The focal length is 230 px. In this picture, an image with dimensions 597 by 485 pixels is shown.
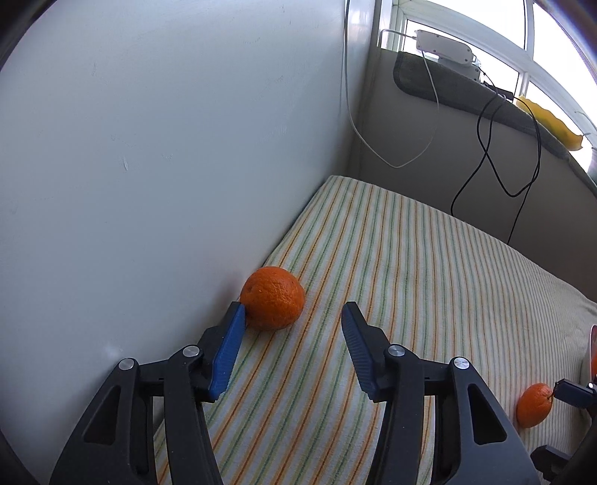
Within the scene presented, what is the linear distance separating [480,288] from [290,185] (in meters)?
0.193

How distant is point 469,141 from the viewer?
29.0 cm

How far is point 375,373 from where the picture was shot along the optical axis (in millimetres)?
66

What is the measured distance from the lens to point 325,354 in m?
0.122

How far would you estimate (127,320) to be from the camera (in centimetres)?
6.2

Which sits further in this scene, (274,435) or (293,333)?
(293,333)

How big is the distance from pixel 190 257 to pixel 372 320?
0.375 ft

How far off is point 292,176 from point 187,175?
0.350ft

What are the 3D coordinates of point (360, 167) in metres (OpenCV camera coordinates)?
(0.134, -0.163, 0.429)

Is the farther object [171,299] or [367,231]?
[367,231]

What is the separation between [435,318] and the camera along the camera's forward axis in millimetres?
138

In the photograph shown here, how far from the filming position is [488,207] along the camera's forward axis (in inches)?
13.61

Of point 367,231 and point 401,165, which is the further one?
point 401,165

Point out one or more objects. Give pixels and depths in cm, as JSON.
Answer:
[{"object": "white wall", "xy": [149, 149], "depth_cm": 5.2}, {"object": "round orange tangerine", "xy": [272, 297], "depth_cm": 12.0}]

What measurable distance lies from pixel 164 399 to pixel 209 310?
6.9 centimetres

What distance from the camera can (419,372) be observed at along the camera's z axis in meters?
0.061

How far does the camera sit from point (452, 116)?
0.925 feet

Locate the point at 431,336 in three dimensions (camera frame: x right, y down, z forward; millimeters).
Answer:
(94, 61, 129)
